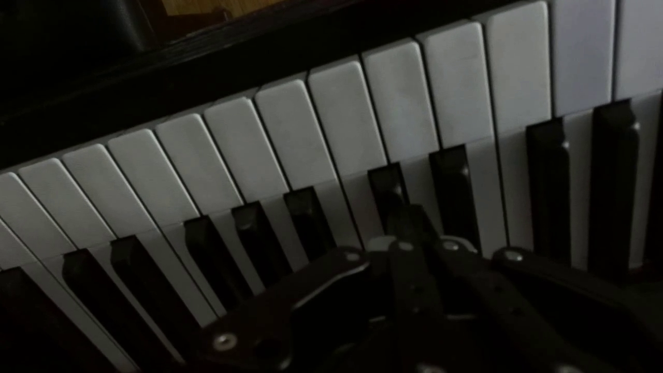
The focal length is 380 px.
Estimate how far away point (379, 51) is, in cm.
14.9
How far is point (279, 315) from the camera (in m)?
0.094
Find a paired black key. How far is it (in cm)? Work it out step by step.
Location: (384, 189)
Opposite edges: (375, 201), (406, 192)
Apparent size = sqrt((406 - 375)^2 + (201 - 192)^2) = 32 px
Physical size: about 1.4 cm
Distance = focal length * physical size / apparent size = 380 * 1.4 / 32 = 16.6 cm
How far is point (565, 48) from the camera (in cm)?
14.5
